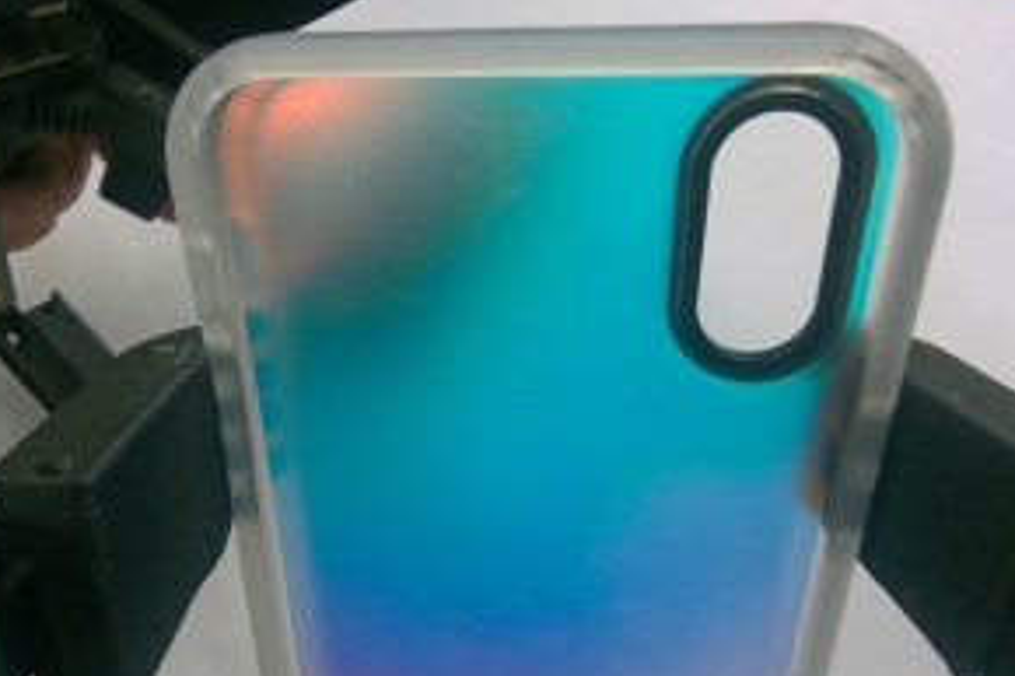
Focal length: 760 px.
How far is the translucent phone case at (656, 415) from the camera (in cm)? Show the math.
True size: about 7.1 cm
Edge pixels: (222, 415), (890, 415)
Size in the image = 890 - 222 = 668 px
Depth = focal length * true size / size in the image = 760 * 7.1 / 668 = 8.1 cm
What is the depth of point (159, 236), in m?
0.373
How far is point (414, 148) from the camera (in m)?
0.073
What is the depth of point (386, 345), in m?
0.079
